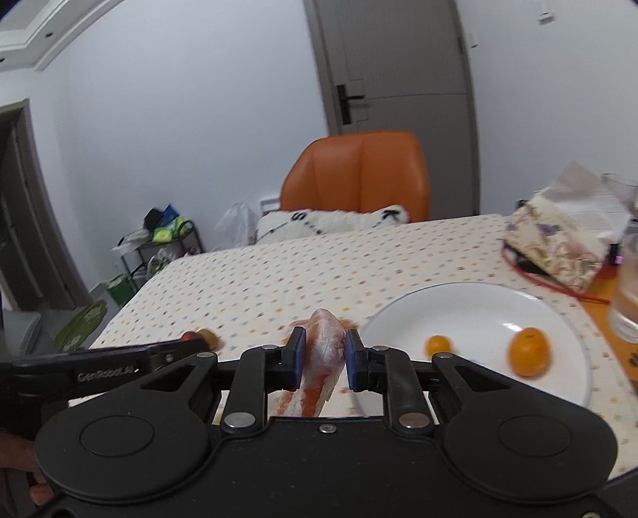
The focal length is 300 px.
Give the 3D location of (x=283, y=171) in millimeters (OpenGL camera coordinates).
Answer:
(-272, 558, -1730)

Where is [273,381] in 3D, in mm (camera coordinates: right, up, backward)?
(-18, -40, -93)

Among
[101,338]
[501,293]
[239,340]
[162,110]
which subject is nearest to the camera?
[501,293]

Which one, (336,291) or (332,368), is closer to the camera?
(332,368)

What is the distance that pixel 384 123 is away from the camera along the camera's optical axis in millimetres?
1548

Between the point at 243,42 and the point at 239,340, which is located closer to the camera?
the point at 239,340

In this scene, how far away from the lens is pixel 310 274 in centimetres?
45.4

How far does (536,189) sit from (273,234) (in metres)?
1.083

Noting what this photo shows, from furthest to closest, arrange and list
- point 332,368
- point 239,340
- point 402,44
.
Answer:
point 402,44
point 239,340
point 332,368

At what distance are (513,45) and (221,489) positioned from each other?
1477 mm

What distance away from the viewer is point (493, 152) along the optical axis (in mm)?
1357

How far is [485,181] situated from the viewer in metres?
1.557

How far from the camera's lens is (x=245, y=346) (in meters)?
0.328

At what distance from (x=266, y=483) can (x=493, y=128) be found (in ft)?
5.585

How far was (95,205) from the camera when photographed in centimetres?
187.2

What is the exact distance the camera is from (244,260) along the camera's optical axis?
0.544m

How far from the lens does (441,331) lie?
0.916 ft

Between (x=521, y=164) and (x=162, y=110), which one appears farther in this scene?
(x=162, y=110)

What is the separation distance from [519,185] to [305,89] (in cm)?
124.8

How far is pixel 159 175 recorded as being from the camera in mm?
1759

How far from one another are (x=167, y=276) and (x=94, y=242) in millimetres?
2310

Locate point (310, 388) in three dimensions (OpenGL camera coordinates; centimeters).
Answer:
(-0.8, -5.2, -11.5)

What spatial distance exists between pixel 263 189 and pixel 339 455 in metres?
1.855
